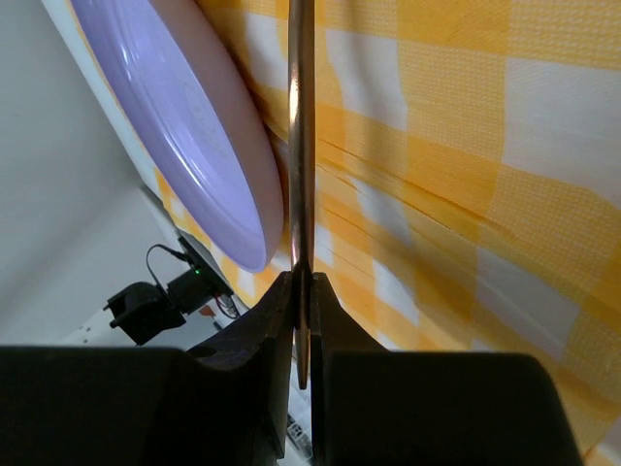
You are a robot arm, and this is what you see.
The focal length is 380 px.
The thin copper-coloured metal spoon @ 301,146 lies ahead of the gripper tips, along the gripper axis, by 6 mm.
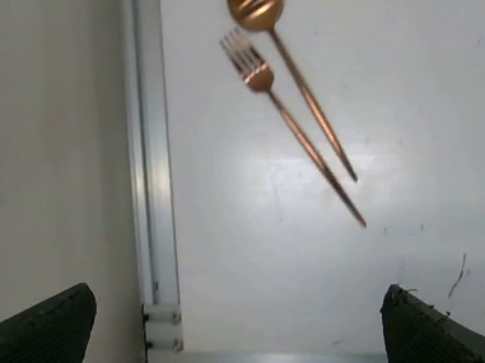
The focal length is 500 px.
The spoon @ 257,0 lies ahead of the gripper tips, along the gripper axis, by 367 mm.
